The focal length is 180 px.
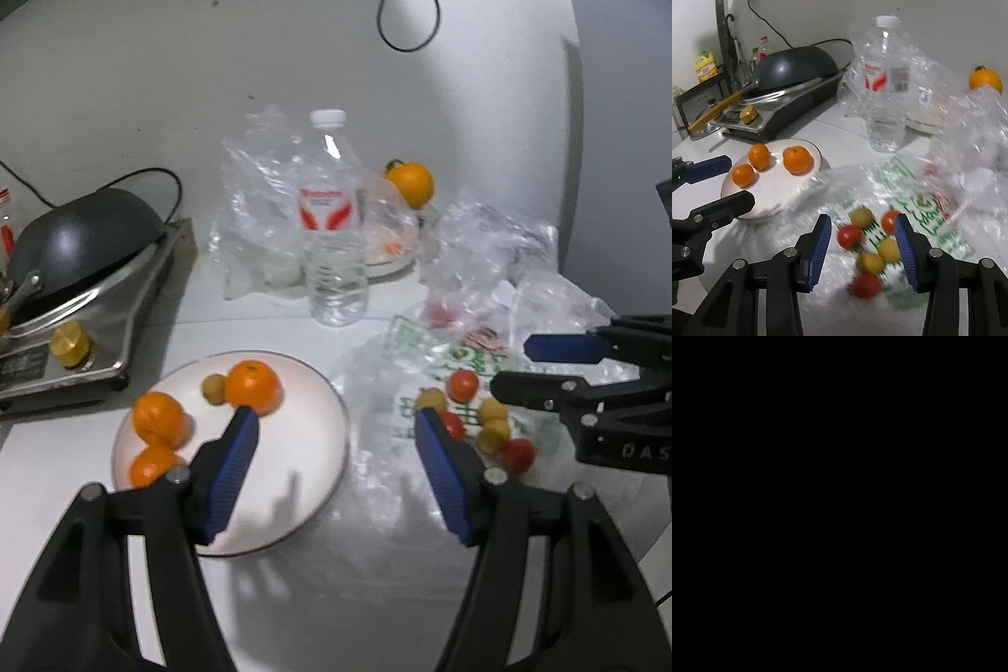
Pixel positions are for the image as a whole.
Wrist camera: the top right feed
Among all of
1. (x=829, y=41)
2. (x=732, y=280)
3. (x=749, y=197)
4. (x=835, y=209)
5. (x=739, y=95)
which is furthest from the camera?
(x=829, y=41)

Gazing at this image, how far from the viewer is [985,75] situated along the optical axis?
285mm

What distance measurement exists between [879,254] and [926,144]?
0.237 meters

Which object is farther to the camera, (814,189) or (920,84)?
(920,84)

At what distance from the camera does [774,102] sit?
38.8cm

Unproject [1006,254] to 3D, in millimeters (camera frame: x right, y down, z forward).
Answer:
(173, 94, 112)

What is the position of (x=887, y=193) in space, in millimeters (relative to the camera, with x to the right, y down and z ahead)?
(62, 34, 229)

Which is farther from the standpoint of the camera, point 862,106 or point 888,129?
point 862,106

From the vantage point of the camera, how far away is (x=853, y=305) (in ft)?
0.446

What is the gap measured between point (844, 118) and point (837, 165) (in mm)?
179

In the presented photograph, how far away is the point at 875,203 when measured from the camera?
0.227 meters

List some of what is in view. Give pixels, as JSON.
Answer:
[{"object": "rack", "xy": [723, 32]}]

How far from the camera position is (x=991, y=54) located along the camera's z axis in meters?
0.293

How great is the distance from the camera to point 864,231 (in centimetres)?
20.0

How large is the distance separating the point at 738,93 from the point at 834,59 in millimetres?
378

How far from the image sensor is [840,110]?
0.475m

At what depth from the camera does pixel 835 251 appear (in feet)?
0.608

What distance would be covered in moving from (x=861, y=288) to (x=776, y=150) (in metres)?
0.275
